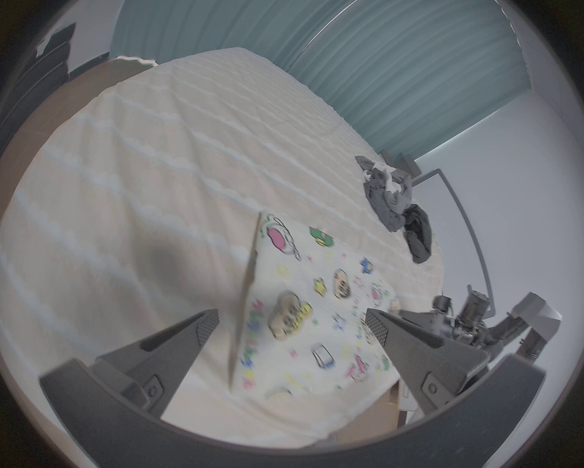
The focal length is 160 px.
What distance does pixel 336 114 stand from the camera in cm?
90.1

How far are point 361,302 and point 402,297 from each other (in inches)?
12.75

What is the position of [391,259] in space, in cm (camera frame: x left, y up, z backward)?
(-32.5, -8.4, -46.1)

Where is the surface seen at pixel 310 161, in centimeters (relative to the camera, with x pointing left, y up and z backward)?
(-4.6, 18.1, -37.5)

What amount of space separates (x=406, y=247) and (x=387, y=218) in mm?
227

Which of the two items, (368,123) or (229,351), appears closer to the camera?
(229,351)

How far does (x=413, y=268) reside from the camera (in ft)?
1.951

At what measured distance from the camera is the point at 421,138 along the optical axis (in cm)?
126.8

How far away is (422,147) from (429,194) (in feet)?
2.060

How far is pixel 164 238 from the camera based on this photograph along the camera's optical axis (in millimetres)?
136

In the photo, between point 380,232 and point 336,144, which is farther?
point 336,144

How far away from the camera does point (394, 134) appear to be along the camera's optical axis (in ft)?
4.234

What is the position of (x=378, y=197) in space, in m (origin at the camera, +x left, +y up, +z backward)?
(-0.311, 0.131, -0.515)

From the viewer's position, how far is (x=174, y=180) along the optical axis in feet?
0.538

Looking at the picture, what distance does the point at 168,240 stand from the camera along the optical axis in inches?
5.46

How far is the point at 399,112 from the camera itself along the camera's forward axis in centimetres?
106.3

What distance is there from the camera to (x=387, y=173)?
57.0 cm

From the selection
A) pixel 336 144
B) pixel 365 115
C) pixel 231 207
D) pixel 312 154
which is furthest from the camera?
pixel 365 115

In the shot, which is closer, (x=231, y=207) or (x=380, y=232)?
(x=231, y=207)

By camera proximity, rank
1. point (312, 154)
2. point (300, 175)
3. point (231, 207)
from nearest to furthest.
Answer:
1. point (231, 207)
2. point (300, 175)
3. point (312, 154)

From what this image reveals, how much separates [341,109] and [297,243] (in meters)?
1.523

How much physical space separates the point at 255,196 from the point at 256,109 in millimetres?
285

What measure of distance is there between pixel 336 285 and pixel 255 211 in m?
0.158
